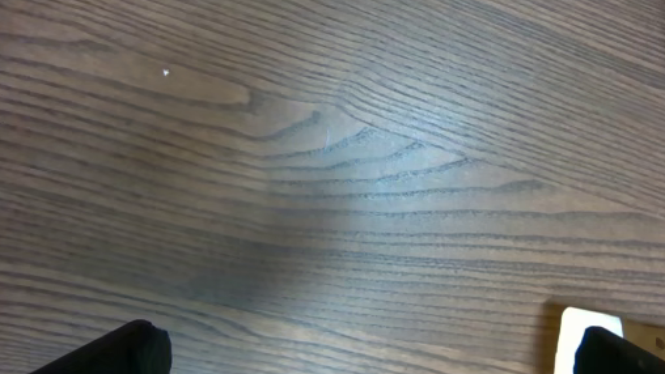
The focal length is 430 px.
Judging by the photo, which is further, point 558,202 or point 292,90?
point 558,202

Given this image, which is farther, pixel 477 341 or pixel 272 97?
pixel 477 341

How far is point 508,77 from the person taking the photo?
0.25 meters

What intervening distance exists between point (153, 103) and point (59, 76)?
0.153 ft

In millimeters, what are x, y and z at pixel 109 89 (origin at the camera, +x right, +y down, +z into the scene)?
(-116, -51, 232)

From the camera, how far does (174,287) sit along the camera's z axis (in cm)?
24.4

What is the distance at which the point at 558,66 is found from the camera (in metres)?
0.26

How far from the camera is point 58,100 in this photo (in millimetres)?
230

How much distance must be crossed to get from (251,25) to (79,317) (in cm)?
18.5

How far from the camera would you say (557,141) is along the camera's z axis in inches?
10.28

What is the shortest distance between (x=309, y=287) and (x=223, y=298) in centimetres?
4.9

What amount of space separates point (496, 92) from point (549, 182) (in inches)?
2.68

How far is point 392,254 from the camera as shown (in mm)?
256

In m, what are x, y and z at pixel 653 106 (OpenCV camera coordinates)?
(0.215, -0.054, 0.266)

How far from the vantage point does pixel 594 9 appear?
25.6cm

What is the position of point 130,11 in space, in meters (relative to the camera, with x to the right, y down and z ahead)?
(-0.104, -0.091, 0.230)

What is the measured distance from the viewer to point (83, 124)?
23.2 cm

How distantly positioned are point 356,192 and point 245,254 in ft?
0.24

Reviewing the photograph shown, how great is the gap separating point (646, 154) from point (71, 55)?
35.0 cm

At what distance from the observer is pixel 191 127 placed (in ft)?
0.78
